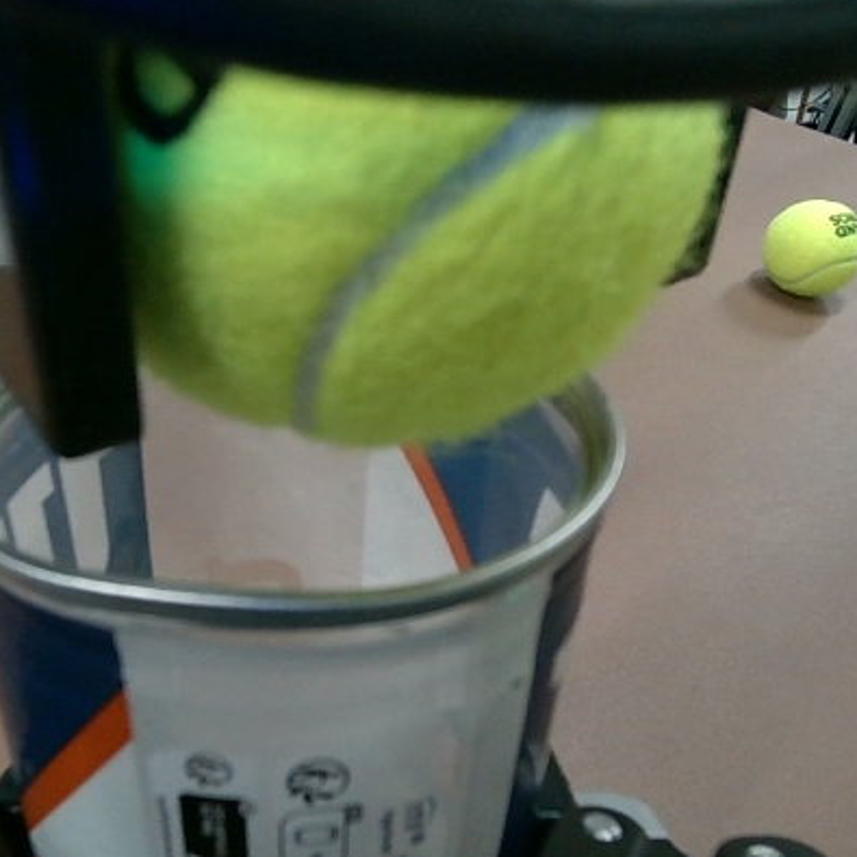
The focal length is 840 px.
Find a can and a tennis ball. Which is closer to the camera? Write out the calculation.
Can: at (274, 645), depth ≈ 7.6 cm
Tennis ball: at (814, 241), depth ≈ 57.2 cm
Comparison: 7.6 < 57.2
Closer to the camera: can
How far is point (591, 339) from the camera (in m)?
0.075
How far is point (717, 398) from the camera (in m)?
0.489
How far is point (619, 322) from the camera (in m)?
0.076
